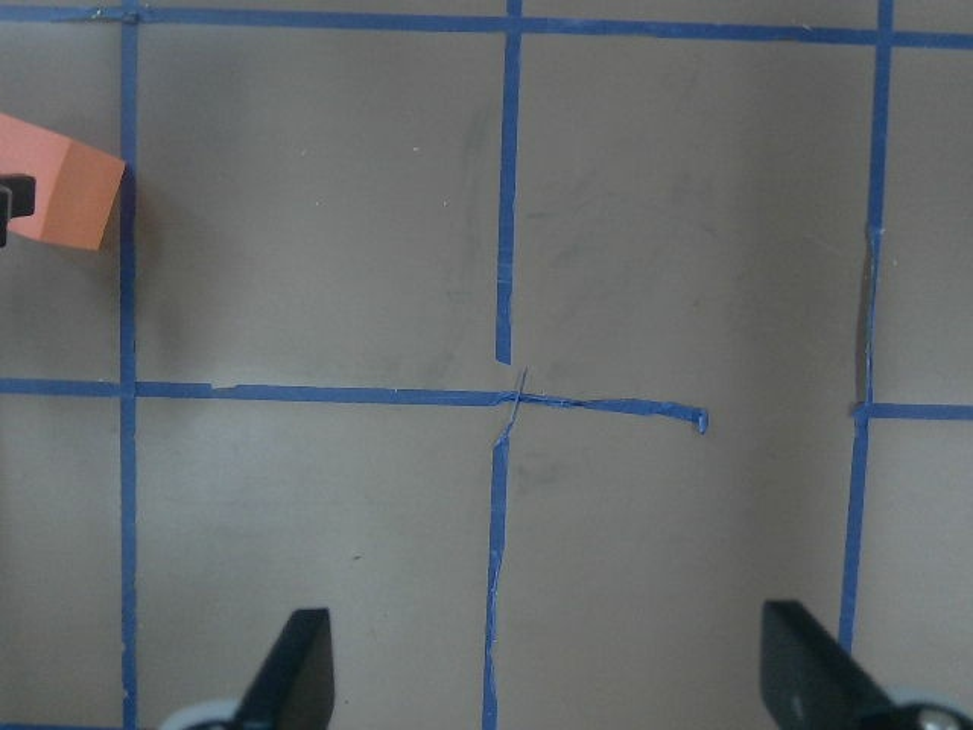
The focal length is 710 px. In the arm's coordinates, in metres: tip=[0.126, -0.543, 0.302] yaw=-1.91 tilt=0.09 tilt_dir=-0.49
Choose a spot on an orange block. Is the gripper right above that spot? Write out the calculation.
Orange block: pixel (79, 178)
Spot straight below the gripper: (506, 450)
Error right in the image ≈ -0.245 m
Error up in the image ≈ 0.170 m
Image right, in the arm's axes = (cos(yaw), sin(yaw)) = (cos(-1.91), sin(-1.91)) = (-0.333, -0.943)
Image up, in the arm's axes = (-sin(yaw), cos(yaw)) = (0.943, -0.333)
Move = error right × image right + error up × image up = -0.245 × (-0.333, -0.943) + 0.170 × (0.943, -0.333) = (0.242, 0.174) m
New position = tip + move = (0.126, -0.543) + (0.242, 0.174) = (0.368, -0.369) m
Distance to move = √(0.242² + 0.174²) = 0.298 m
Lined up (within 0.02 m)? 0.298 ≥ 0.02, so no
